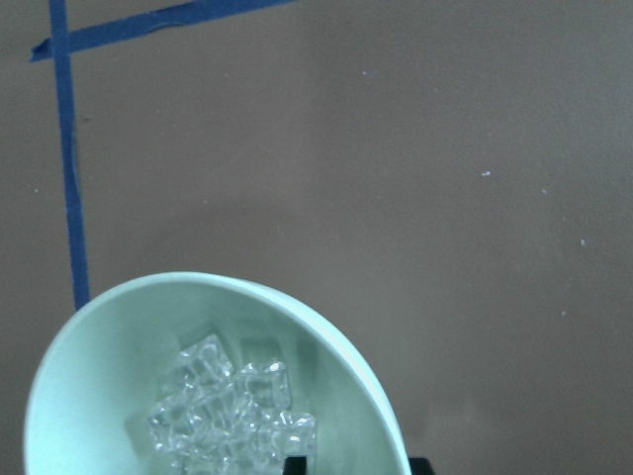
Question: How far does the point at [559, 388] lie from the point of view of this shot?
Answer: Seen from the camera, the point at [559, 388] lies at a depth of 165mm.

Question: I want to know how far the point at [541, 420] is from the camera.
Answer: The estimated depth of the point at [541, 420] from the camera is 166mm.

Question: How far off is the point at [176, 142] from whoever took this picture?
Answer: The picture puts the point at [176, 142] at a depth of 204mm.

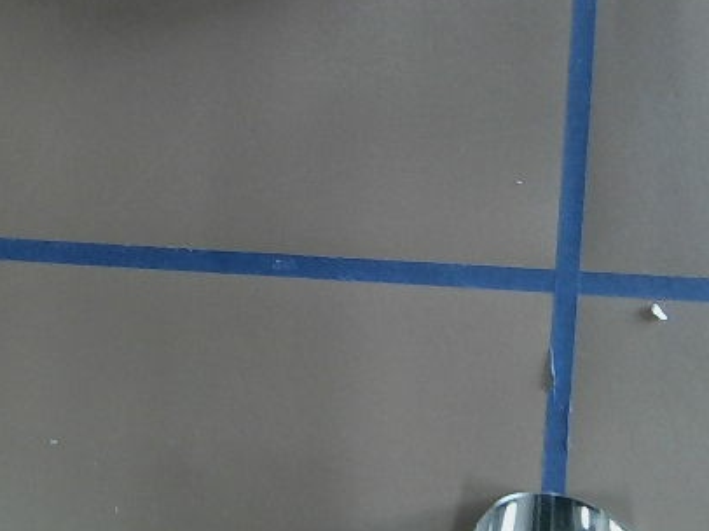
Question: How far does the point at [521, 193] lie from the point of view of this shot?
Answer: Seen from the camera, the point at [521, 193] lies at a depth of 344mm.

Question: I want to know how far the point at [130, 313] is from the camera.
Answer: The estimated depth of the point at [130, 313] from the camera is 349mm.

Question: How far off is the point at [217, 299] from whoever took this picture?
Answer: The picture puts the point at [217, 299] at a depth of 348mm.

